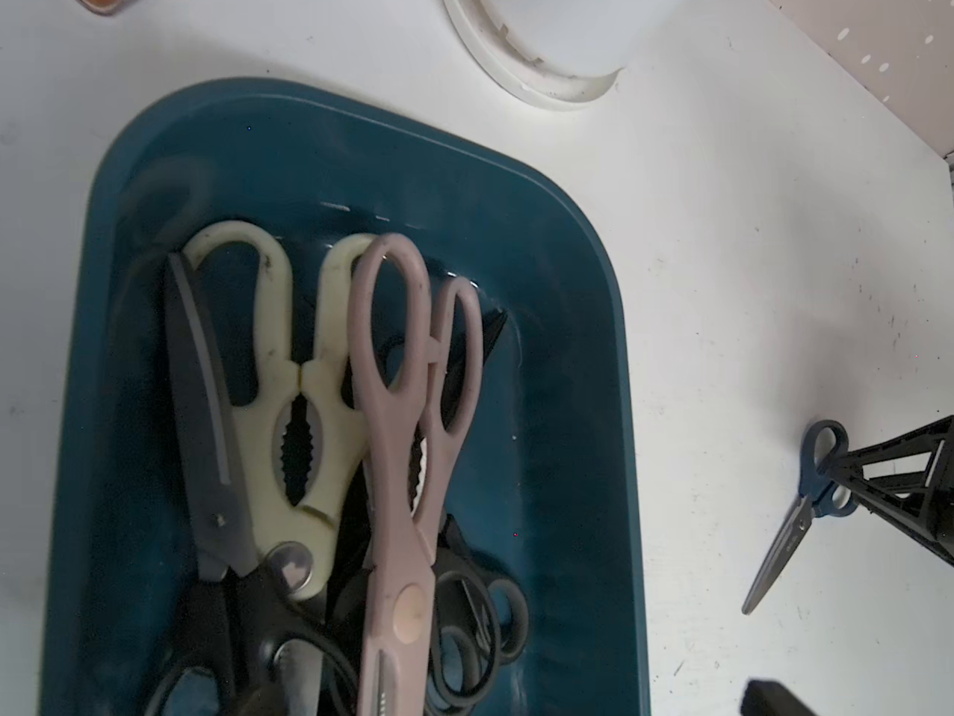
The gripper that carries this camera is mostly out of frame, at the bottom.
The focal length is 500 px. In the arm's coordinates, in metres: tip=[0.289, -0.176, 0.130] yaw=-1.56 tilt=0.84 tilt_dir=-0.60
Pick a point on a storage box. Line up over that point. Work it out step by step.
Storage box: at (612, 414)
Going straight down, the gripper lands at: (389, 631)
Offset right in the image ≈ 0.080 m
Offset up in the image ≈ 0.069 m
Image right, in the arm's axes = (cos(yaw), sin(yaw)) = (cos(-1.56), sin(-1.56)) = (0.011, -1.000)
Image up, in the arm's axes = (-sin(yaw), cos(yaw)) = (1.000, 0.011)
Move = offset right × image right + offset up × image up = 0.080 × (0.011, -1.000) + 0.069 × (1.000, 0.011) = (0.070, -0.079) m
Target = tip + move = (0.289, -0.176) + (0.070, -0.079) = (0.359, -0.255) m
Length of the move = √(0.070² + (-0.079)²) = 0.106 m
Already lined up (within 0.02 m)? 0.106 ≥ 0.02, so no
